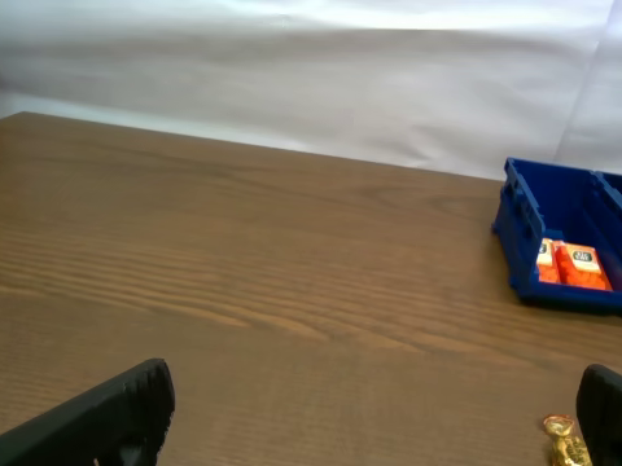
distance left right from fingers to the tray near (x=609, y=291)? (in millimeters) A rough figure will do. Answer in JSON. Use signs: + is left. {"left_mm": -192}
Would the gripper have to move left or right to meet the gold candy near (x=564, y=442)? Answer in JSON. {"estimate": "right"}
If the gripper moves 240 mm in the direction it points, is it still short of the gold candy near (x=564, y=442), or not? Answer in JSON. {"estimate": false}
